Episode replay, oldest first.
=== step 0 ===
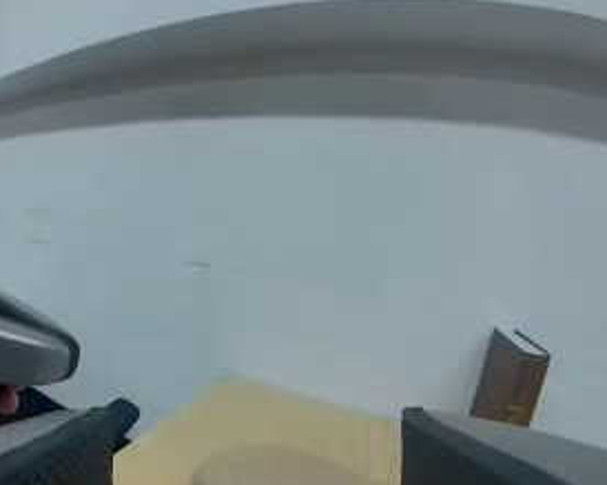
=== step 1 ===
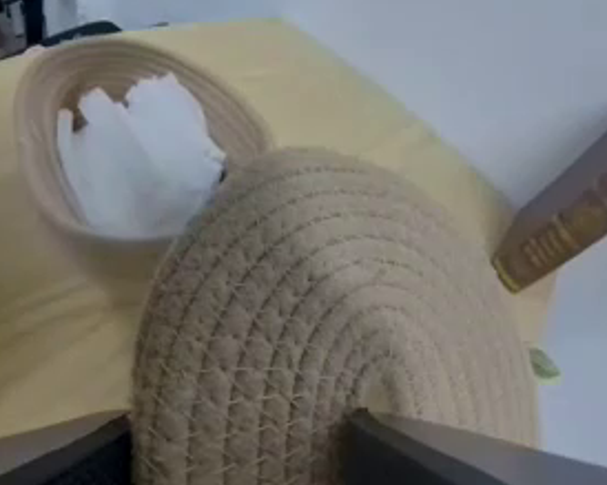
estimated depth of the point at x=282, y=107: 15.0 in
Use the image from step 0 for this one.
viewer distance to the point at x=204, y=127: 28.3 in
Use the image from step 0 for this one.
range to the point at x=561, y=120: 21.8 in
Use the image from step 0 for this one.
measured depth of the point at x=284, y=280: 27.0 in
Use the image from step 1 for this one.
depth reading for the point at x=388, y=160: 15.3 in
